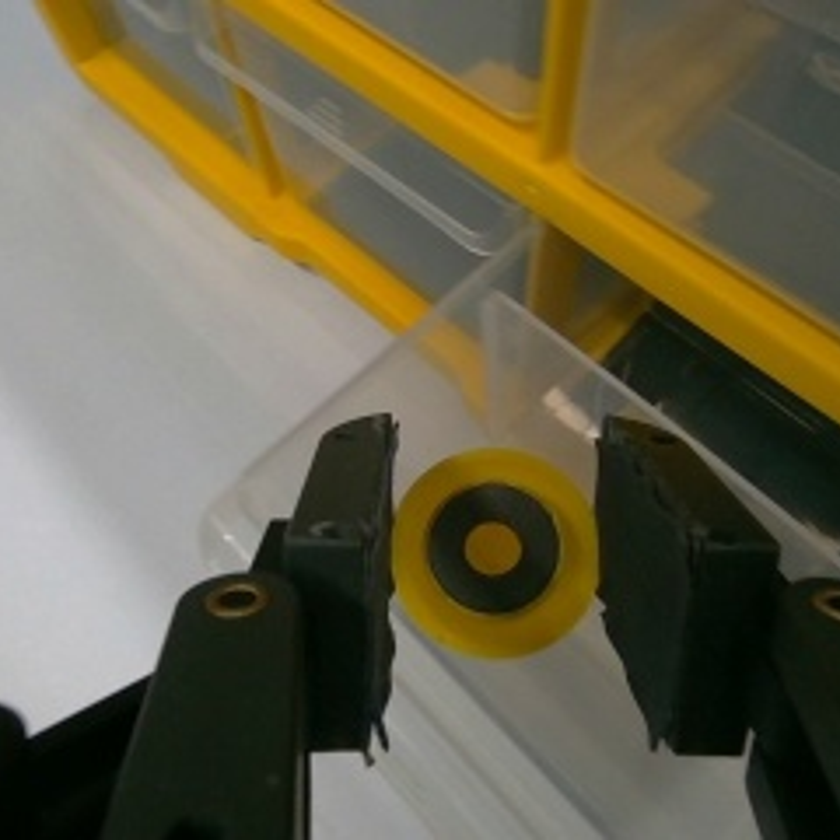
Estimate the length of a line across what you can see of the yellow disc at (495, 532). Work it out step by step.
True span ≈ 2.5 cm
Opposite edges: (495, 449), (495, 656)
Span in pixels = 656 − 449 = 207 px
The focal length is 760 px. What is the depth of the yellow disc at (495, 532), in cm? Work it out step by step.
Depth = focal length × true span / span in pixels = 760 × 2.5 / 207 = 9.2 cm
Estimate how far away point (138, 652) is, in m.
0.231
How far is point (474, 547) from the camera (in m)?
0.091
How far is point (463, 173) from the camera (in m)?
0.167
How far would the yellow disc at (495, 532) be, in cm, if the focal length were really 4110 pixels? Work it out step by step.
Depth = focal length × true span / span in pixels = 4110 × 2.5 / 207 = 49.6 cm
